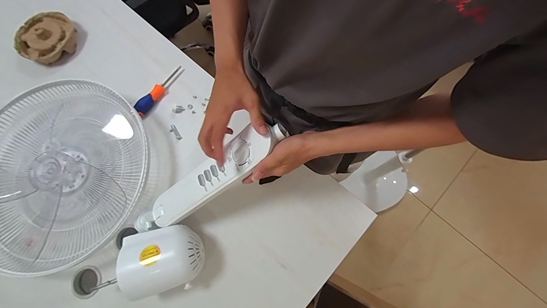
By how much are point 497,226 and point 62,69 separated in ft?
7.09

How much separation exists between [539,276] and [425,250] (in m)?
0.63

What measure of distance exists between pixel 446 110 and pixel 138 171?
65.3 centimetres

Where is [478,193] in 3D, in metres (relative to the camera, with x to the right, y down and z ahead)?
(1.156, 0.223, 1.407)

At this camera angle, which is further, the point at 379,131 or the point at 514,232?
the point at 514,232

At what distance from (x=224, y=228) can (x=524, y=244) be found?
5.696 ft

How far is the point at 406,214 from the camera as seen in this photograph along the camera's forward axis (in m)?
1.30

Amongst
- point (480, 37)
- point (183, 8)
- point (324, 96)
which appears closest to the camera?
point (480, 37)

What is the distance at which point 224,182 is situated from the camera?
0.47 metres

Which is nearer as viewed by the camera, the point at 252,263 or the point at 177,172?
the point at 252,263

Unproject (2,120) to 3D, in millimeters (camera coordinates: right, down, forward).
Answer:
(-660, -80, 608)

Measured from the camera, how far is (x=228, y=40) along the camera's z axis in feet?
1.31

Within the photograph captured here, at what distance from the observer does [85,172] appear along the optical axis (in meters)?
0.59

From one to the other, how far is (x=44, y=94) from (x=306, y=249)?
2.471ft

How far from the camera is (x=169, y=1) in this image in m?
1.02

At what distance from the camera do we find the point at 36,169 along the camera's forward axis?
21.79 inches

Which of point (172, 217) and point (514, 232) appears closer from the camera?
point (172, 217)

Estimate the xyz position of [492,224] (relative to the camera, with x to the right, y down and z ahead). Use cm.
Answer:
(130.3, 42.0, 148.4)

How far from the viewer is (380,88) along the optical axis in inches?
11.48

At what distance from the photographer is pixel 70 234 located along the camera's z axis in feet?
1.85

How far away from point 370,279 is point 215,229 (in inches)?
37.85

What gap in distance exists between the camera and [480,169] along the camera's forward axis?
1.38 meters

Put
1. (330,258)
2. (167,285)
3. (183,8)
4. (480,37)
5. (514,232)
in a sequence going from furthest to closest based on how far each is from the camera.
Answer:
(514,232)
(183,8)
(330,258)
(167,285)
(480,37)
